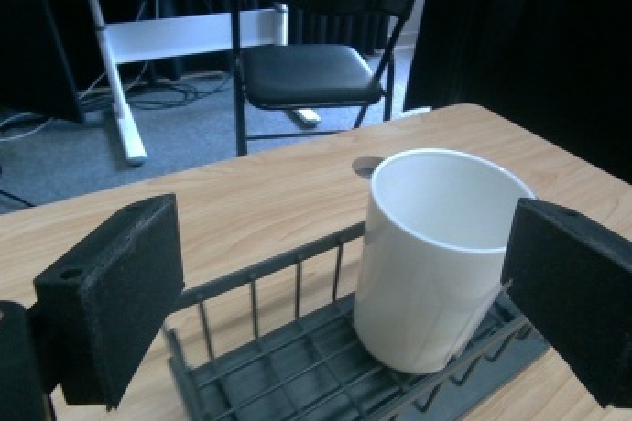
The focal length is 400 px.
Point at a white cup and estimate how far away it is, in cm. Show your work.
Pixel: (444, 194)
Edge pixels: (389, 364), (463, 154)
Size in the image = sqrt((463 - 389)^2 + (364 - 154)^2) = 223 px
Actual size ≈ 11.6 cm
Distance = focal length * actual size / size in the image = 400 * 11.6 / 223 = 20.8 cm
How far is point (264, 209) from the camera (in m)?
0.39
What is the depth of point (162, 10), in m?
1.75
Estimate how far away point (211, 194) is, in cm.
40.2
